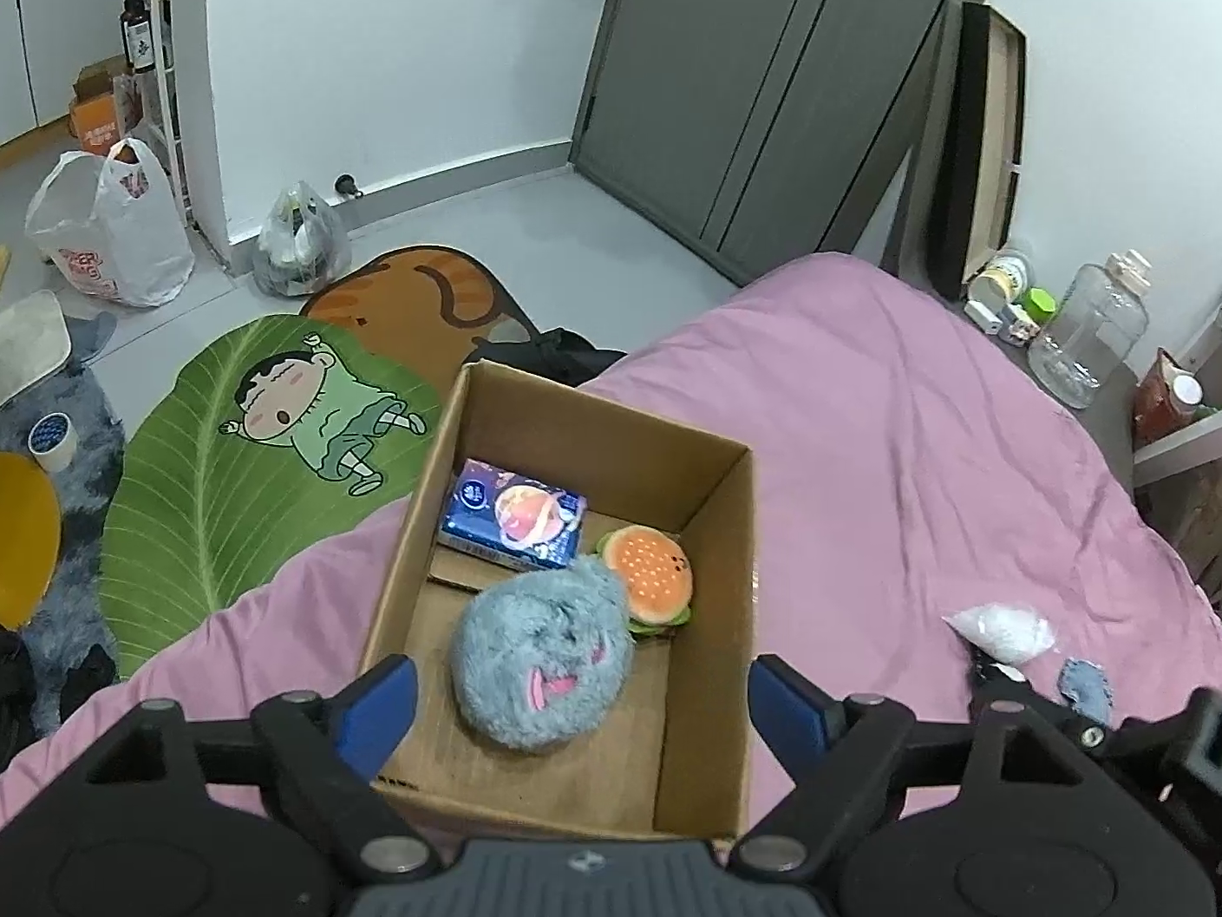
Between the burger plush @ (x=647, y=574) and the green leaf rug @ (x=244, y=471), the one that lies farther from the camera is the green leaf rug.
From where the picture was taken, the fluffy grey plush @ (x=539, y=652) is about 26.6 centimeters away.
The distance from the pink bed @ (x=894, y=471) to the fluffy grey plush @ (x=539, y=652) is 33.0 centimeters.
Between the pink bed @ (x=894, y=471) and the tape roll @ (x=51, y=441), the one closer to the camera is the pink bed.
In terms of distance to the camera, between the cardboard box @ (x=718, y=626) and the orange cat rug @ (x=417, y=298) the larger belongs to the orange cat rug.
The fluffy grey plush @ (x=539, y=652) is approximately 7.9 centimeters in width.
